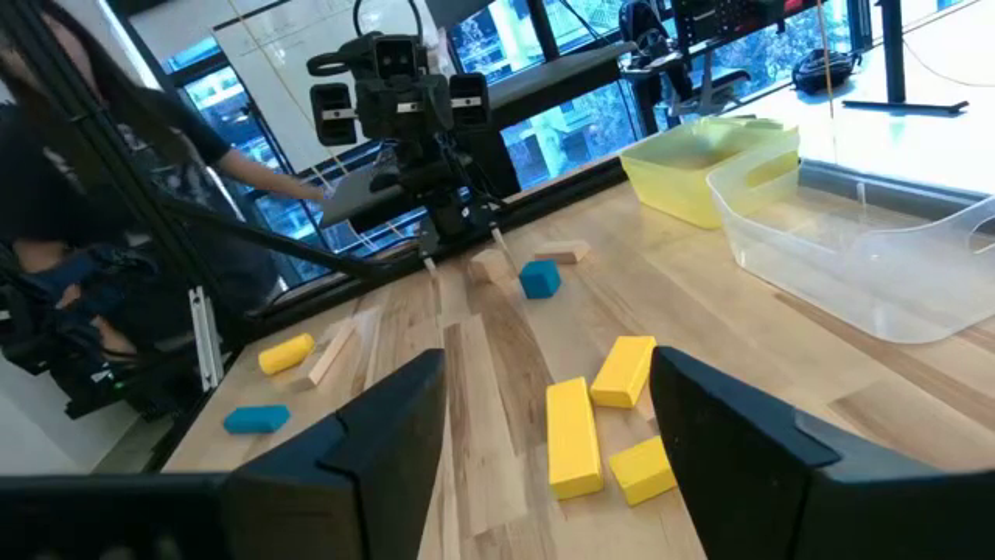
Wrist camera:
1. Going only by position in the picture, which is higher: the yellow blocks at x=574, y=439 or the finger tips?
the finger tips
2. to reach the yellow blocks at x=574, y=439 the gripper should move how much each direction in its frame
3.1 centimetres right / 14.6 centimetres down / 16.3 centimetres forward
